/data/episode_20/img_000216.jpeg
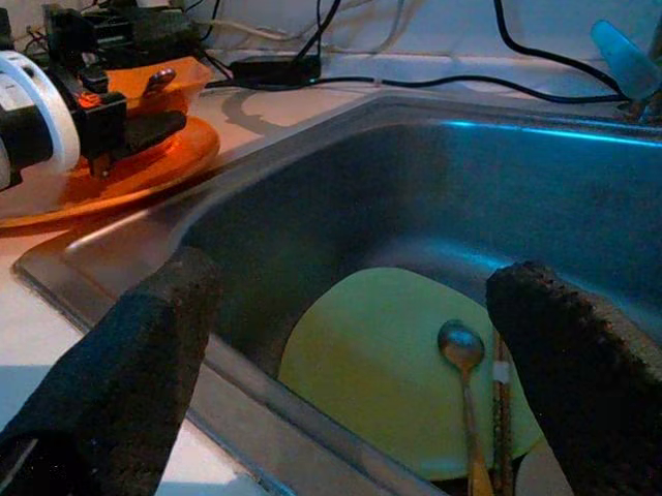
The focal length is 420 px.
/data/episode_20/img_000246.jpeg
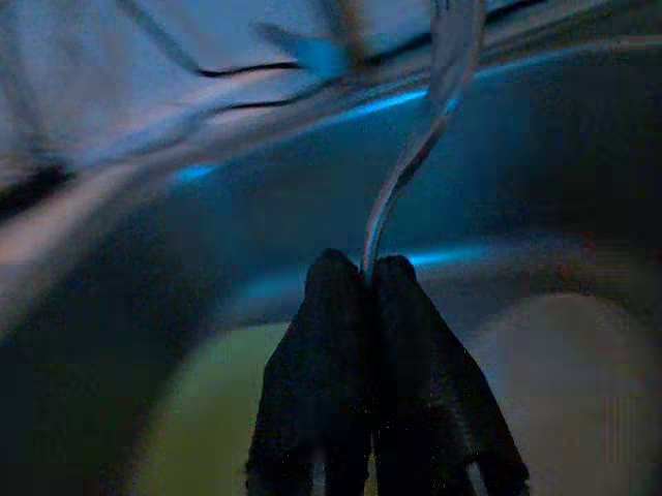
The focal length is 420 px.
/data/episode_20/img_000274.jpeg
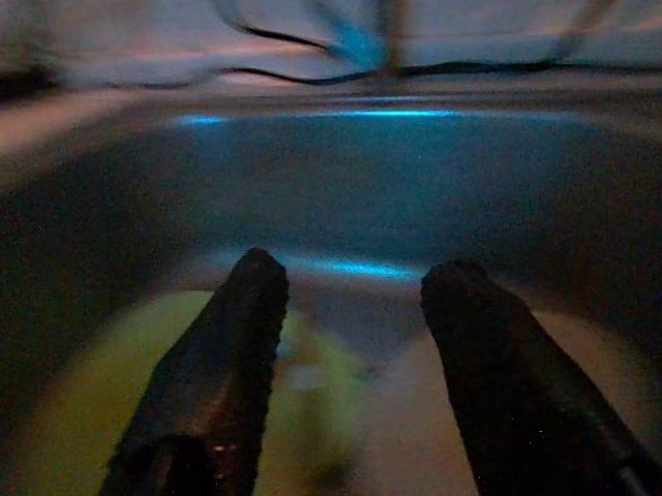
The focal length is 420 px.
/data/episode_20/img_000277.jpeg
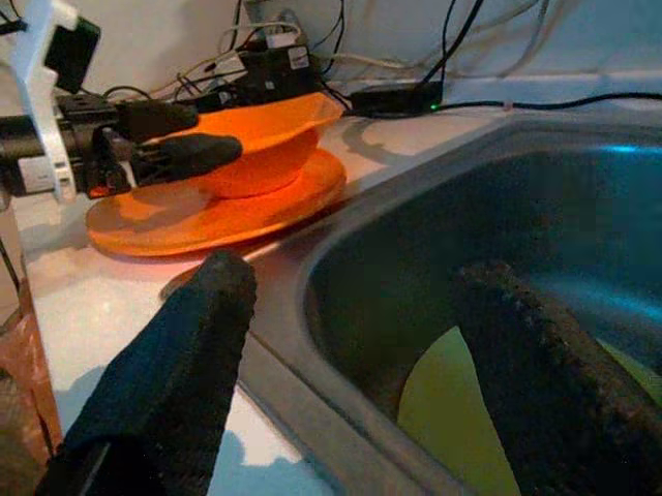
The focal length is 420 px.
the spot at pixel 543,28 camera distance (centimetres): 47
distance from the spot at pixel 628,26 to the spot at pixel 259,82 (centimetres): 55
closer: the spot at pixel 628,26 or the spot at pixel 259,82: spot at pixel 628,26
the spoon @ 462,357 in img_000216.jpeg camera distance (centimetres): 38
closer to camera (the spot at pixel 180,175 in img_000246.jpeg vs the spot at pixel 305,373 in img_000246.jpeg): spot at pixel 305,373 in img_000246.jpeg
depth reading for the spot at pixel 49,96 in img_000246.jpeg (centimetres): 47
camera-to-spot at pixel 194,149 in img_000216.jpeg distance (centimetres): 38
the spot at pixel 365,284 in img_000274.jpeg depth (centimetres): 42
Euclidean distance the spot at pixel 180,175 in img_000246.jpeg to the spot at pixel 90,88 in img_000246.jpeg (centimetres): 18
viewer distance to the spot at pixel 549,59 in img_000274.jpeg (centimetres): 37
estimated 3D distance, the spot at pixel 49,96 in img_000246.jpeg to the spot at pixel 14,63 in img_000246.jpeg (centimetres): 4
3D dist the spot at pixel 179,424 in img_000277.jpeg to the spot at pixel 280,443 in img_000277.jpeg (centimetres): 11
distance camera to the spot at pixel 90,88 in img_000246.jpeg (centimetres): 47
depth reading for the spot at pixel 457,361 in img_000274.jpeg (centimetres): 8
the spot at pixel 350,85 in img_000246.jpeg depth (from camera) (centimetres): 39
